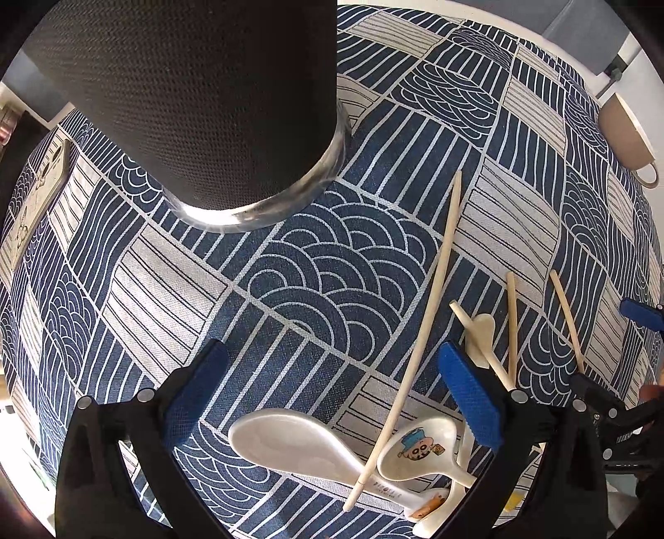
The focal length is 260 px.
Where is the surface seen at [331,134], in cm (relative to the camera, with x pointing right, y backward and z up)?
(0.0, -11.5, 6.8)

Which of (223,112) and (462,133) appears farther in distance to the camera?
(462,133)

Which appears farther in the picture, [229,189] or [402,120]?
[402,120]

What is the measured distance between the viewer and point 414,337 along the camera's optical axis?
0.11m

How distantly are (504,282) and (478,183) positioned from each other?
0.06 meters

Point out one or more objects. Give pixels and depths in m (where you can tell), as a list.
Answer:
- long chopstick [424,331]: 0.110 m
- phone [33,212]
- cartoon-printed spoon [419,452]: 0.101 m
- plain white spoon [291,444]: 0.087 m
- black mesh utensil holder [199,104]

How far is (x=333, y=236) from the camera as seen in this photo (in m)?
0.12

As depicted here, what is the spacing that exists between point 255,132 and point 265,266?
0.06 meters

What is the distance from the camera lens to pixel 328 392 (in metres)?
0.11

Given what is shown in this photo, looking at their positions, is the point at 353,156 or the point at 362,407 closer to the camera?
the point at 362,407

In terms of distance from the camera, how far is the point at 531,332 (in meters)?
0.11

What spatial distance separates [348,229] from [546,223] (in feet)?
0.44

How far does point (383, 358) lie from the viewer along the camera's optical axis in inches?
4.37

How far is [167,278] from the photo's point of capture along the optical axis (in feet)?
0.38

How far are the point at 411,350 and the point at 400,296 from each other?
0.087 feet

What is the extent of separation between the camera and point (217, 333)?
11.3cm

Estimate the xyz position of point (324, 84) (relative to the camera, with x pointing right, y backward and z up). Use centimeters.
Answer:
(-0.3, -8.0, 7.1)

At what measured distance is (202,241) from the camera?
121 millimetres
